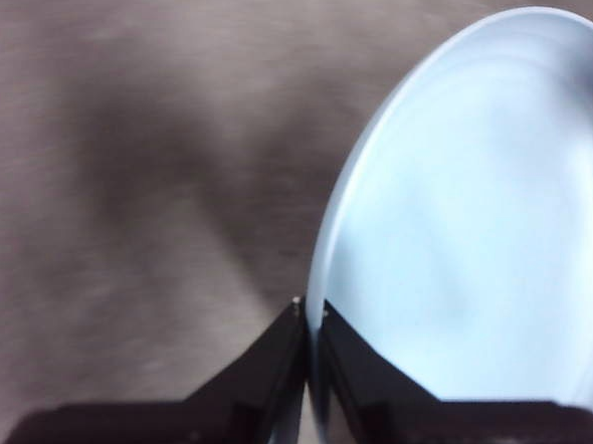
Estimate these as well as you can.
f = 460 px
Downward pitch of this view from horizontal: 74 deg
